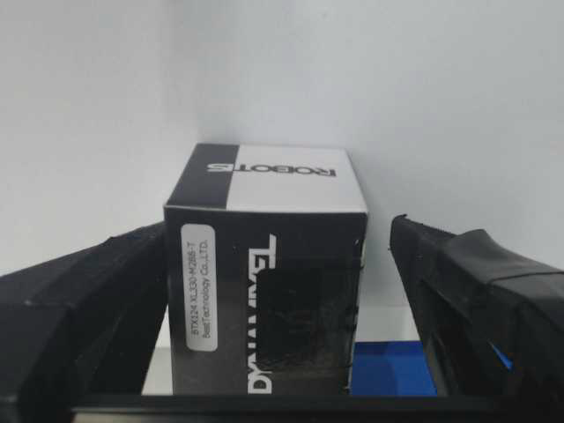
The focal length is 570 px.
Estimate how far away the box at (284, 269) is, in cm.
13.4
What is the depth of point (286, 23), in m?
0.162
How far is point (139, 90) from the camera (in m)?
0.171
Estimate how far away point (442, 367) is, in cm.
11.6
